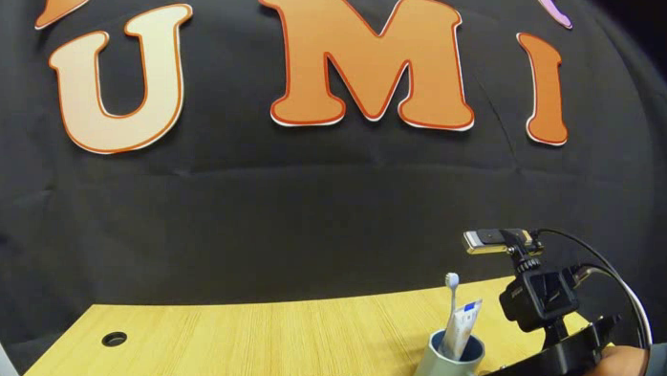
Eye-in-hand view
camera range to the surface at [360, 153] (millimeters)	557
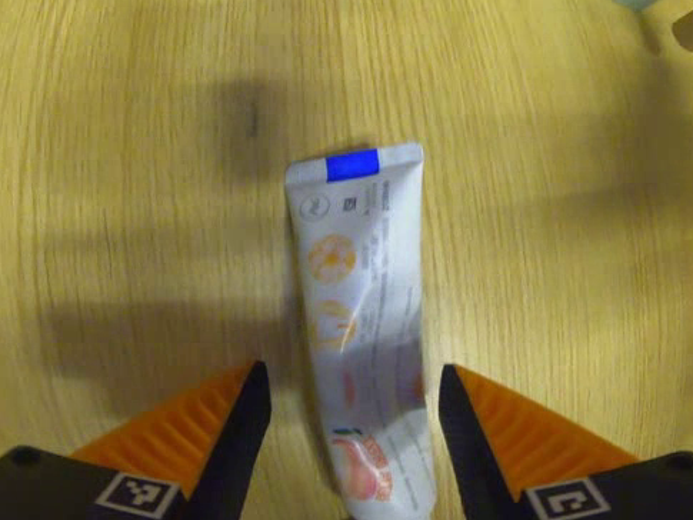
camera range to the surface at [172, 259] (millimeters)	136
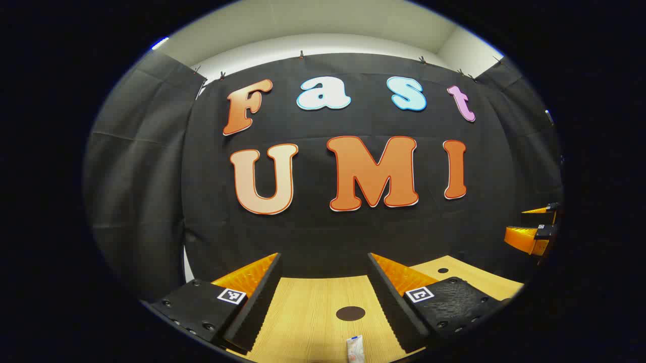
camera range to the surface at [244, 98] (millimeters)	639
